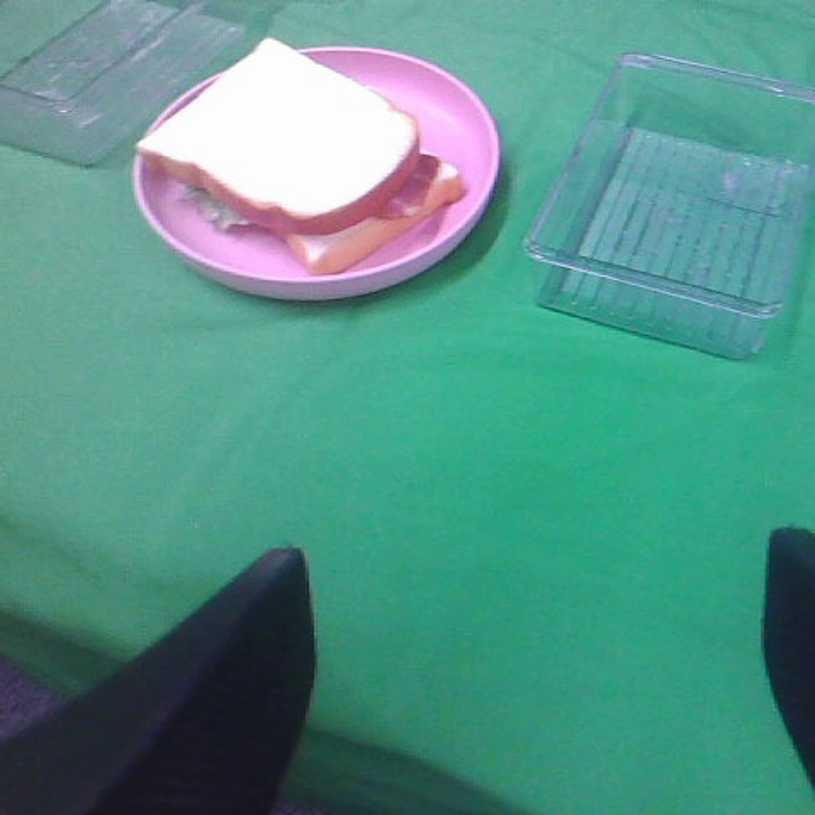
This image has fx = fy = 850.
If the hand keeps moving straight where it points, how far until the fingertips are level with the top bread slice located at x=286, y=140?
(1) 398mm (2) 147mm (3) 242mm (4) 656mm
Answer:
1
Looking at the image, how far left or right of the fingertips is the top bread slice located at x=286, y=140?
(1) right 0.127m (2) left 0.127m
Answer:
2
